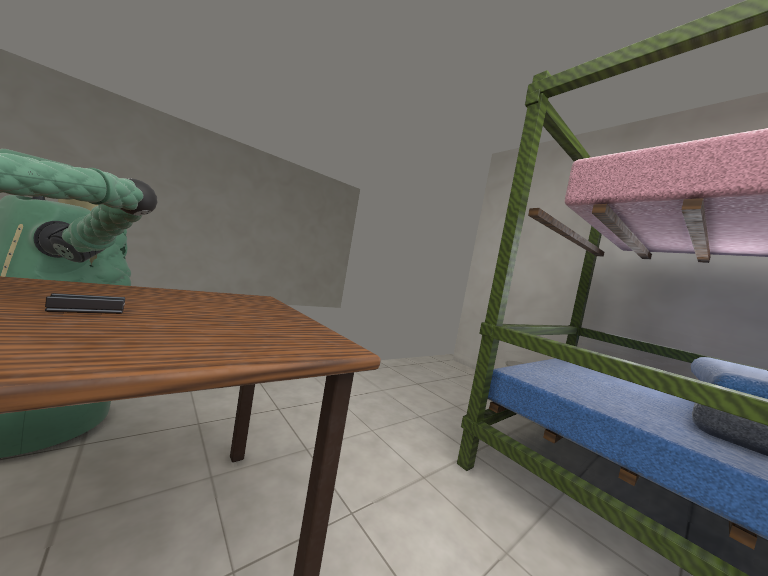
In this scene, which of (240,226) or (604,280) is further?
(240,226)

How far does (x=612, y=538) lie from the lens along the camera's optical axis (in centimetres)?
129.4

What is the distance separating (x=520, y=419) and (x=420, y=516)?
149.9cm

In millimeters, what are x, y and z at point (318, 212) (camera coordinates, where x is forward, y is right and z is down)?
(5883, -1361, -1569)

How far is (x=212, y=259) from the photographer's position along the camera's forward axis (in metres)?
4.83

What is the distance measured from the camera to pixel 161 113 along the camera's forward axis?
13.574ft

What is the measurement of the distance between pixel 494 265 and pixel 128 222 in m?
3.36

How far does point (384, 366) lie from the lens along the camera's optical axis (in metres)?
3.08

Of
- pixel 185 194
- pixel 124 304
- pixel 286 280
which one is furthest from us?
pixel 286 280

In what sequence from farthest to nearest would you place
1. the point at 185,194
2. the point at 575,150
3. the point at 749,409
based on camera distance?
the point at 185,194
the point at 575,150
the point at 749,409

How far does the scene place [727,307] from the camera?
206.6 cm

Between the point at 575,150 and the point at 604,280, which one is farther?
the point at 604,280

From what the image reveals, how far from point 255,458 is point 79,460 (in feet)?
2.30

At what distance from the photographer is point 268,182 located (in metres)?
5.19

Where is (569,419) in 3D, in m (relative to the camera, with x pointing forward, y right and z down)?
(1.298, 0.851, 0.603)

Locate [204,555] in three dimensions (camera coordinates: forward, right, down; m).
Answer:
(0.932, -0.591, 0.881)

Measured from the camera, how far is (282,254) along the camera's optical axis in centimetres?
555.4

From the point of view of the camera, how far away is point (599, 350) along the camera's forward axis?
261.5 cm

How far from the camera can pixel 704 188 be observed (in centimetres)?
105.3

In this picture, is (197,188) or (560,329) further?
(197,188)

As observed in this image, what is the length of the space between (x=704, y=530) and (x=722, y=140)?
1.87 meters

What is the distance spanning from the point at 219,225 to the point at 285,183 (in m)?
1.42

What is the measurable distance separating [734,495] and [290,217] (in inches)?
230.81
